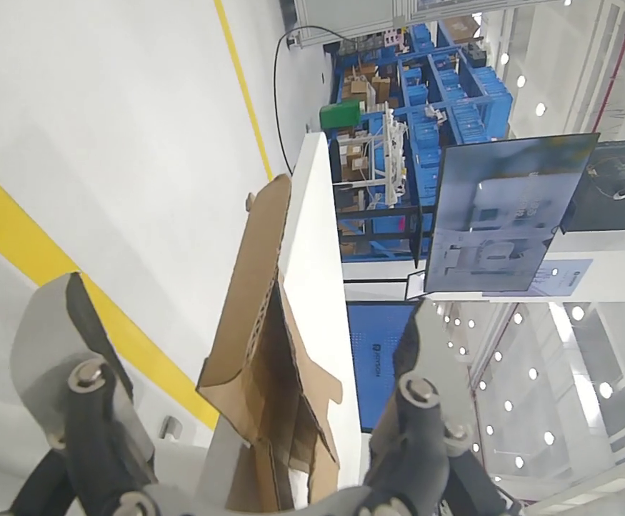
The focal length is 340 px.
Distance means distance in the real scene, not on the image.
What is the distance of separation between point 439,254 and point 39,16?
2.682 metres

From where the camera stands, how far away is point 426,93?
4.530 metres

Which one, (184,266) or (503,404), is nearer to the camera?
(184,266)

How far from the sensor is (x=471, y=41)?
5.413 meters

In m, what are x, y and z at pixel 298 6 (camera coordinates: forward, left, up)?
(2.640, 0.106, 1.856)

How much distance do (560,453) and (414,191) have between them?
15.251ft

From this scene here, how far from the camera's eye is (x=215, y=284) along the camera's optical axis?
140.3 centimetres

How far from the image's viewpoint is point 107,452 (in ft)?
0.204

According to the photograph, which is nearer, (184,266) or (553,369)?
(184,266)

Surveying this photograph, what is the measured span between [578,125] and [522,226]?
4047 millimetres

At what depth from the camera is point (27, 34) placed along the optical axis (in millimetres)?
631

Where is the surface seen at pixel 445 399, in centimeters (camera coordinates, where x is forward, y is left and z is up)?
(8.9, -3.4, -3.6)

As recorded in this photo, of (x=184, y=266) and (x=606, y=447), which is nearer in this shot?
(x=184, y=266)

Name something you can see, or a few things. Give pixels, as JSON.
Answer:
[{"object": "carton", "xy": [268, 351]}]

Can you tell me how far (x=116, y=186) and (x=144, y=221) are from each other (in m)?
0.138

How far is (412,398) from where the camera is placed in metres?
0.087

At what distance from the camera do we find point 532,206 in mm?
2335

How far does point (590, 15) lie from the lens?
5054 mm
